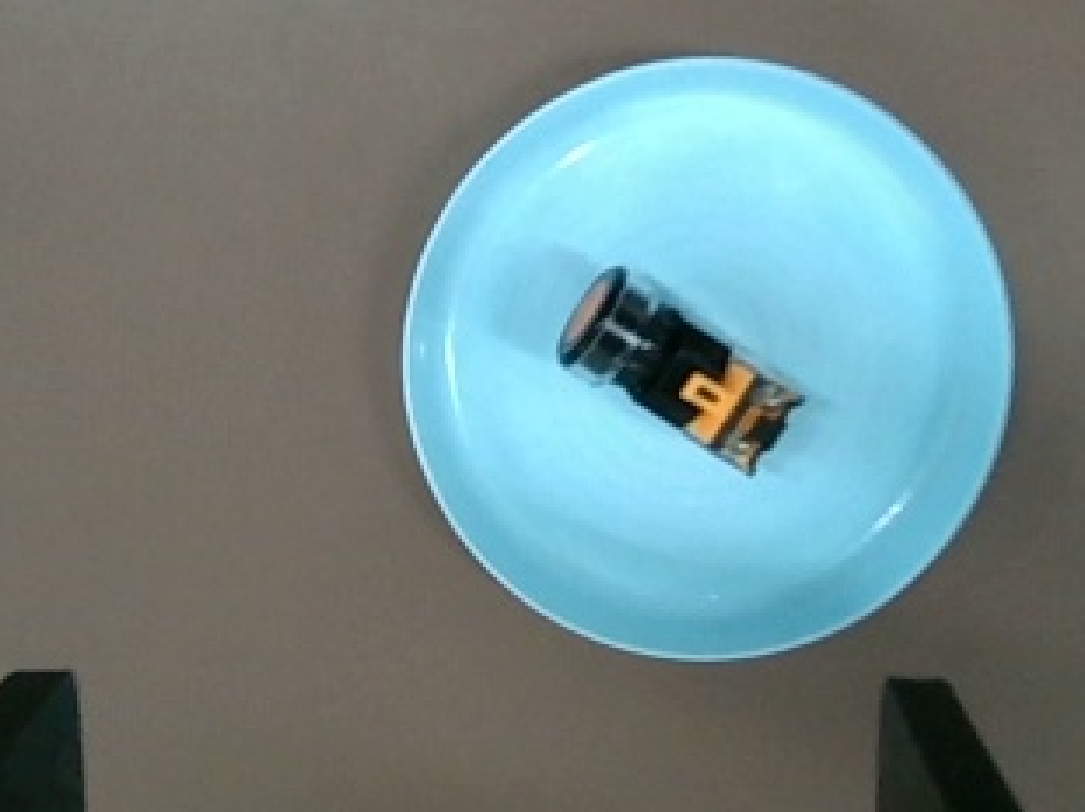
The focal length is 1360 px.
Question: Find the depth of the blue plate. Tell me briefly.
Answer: Roughly 42.0 cm from the viewpoint.

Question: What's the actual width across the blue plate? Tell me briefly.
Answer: Roughly 18.7 cm.

